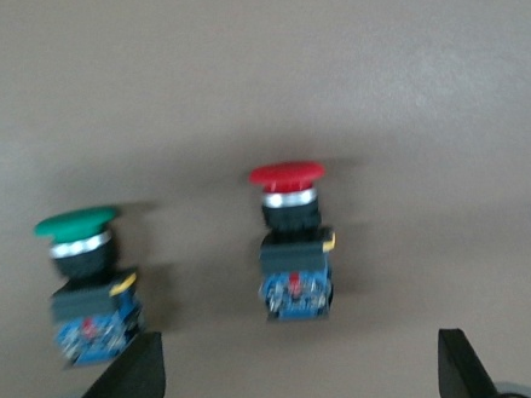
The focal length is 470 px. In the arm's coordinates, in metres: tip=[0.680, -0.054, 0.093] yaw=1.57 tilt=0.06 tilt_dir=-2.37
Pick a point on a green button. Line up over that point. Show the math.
Green button: pixel (80, 224)
Going straight down, the gripper lands at: (316, 272)
Offset right in the picture: about -0.126 m
Offset up in the picture: about 0.026 m
Picture right, in the arm's axes = (cos(yaw), sin(yaw)) = (cos(1.57), sin(1.57)) = (0.001, 1.000)
Picture up, in the arm's axes = (-sin(yaw), cos(yaw)) = (-1.000, 0.001)
Move = offset right * picture right + offset up * picture up = -0.126 * (0.001, 1.000) + 0.026 * (-1.000, 0.001) = (-0.026, -0.126) m
Target = tip + move = (0.680, -0.054) + (-0.026, -0.126) = (0.654, -0.180) m
Distance to move = sqrt((-0.026)^2 + (-0.126)^2) = 0.129 m
Already lined up (within 0.02 m)? 0.129 >= 0.02, so no
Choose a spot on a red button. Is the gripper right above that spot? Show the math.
Red button: pixel (282, 178)
Going straight down, the gripper lands at: (316, 272)
Offset right in the picture: about -0.017 m
Offset up in the picture: about 0.049 m
Picture right, in the arm's axes = (cos(yaw), sin(yaw)) = (cos(1.57), sin(1.57)) = (0.001, 1.000)
Picture up, in the arm's axes = (-sin(yaw), cos(yaw)) = (-1.000, 0.001)
Move = offset right * picture right + offset up * picture up = -0.017 * (0.001, 1.000) + 0.049 * (-1.000, 0.001) = (-0.049, -0.017) m
Target = tip + move = (0.680, -0.054) + (-0.049, -0.017) = (0.631, -0.071) m
Distance to move = sqrt((-0.049)^2 + (-0.017)^2) = 0.052 m
Lined up (within 0.02 m)? 0.052 >= 0.02, so no
